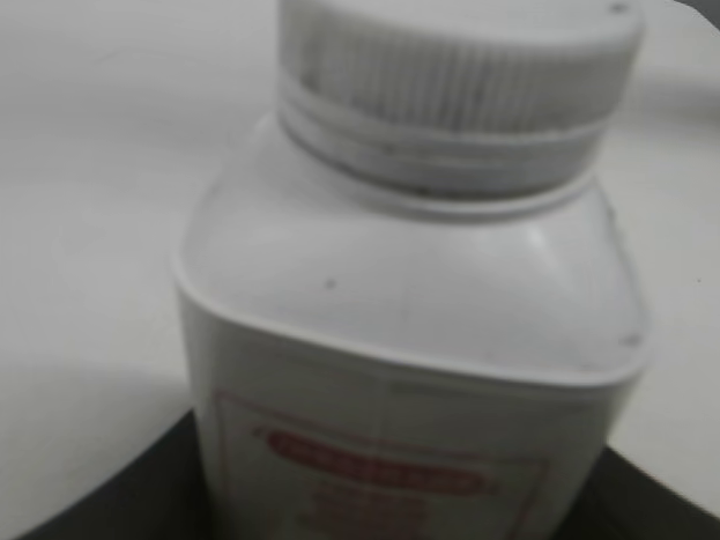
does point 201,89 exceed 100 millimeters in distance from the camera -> Yes
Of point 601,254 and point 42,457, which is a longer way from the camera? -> point 601,254
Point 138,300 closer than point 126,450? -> No
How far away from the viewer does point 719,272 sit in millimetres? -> 234
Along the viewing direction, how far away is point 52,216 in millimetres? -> 220
